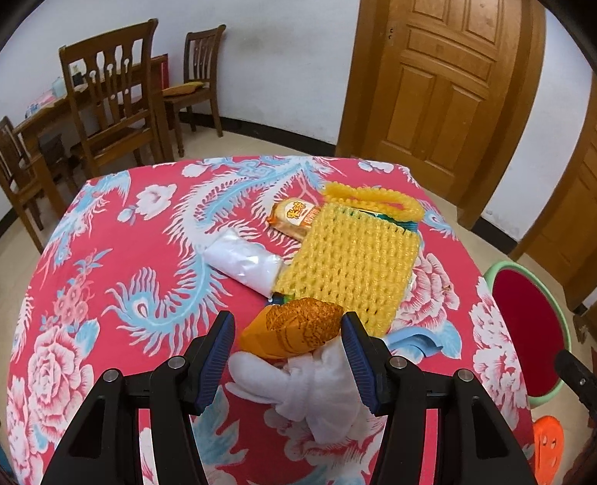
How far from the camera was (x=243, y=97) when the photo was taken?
4.857 feet

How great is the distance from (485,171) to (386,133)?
2.220 ft

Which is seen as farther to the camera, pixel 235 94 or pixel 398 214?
pixel 235 94

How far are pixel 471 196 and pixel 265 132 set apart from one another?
146.5 cm

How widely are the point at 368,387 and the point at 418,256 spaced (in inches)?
7.97

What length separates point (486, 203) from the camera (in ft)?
3.417

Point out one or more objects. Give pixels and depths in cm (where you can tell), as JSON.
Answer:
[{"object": "white tissue", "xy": [319, 391], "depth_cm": 10.7}, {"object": "snack wrapper", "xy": [296, 219], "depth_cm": 22.5}, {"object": "white wrapper", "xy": [244, 261], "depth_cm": 17.7}, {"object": "yellow foam net", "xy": [349, 257]}, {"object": "orange wrapper", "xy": [296, 328], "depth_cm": 11.3}, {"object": "table", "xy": [115, 238], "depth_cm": 21.2}]

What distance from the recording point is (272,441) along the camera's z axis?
11.3cm

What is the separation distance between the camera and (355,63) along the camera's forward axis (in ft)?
3.238

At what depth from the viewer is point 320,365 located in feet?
0.393

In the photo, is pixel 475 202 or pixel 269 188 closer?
pixel 269 188

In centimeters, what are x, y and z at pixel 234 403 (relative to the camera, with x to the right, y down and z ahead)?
(-4.3, 10.8, 12.8)

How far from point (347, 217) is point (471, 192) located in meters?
1.465

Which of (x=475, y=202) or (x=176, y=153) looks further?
(x=176, y=153)

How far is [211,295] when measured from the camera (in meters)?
0.184

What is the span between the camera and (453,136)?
111.6 centimetres

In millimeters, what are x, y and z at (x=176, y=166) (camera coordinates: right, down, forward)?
(-186, -119, 317)

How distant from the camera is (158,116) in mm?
989
